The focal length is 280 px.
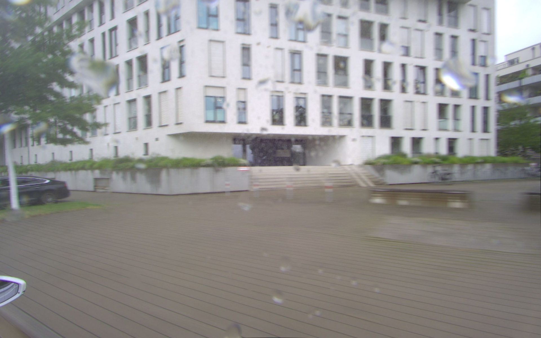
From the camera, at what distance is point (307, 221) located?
7391 mm

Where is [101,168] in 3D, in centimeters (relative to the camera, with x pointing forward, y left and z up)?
(1821, 1118, 39)

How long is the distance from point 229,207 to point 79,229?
4.47 metres

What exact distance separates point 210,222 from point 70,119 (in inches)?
339

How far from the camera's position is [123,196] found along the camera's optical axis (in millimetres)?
14919

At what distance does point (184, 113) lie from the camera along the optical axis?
1818cm

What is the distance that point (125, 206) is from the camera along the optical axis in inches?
445

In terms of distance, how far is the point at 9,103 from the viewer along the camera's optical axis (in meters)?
8.96

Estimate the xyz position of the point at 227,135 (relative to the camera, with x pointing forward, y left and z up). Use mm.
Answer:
(20392, 3192, 2758)

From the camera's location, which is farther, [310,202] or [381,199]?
[310,202]

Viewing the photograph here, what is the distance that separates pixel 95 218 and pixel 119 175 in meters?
8.89

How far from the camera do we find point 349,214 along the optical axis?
8.19m

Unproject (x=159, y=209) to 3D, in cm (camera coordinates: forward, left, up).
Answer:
(1008, 407, -125)

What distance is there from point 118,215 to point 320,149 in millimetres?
17386

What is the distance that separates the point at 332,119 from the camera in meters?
21.1

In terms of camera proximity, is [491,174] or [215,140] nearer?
[215,140]

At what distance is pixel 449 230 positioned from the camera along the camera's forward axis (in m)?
6.18

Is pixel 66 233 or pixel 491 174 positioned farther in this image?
pixel 491 174

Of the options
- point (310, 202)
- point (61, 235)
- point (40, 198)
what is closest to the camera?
point (61, 235)

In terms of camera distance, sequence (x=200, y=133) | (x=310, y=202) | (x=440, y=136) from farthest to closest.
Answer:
(x=440, y=136), (x=200, y=133), (x=310, y=202)

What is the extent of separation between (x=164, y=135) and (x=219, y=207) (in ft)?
36.5

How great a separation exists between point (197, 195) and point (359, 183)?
10.3 meters

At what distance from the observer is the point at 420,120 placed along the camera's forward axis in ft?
76.4
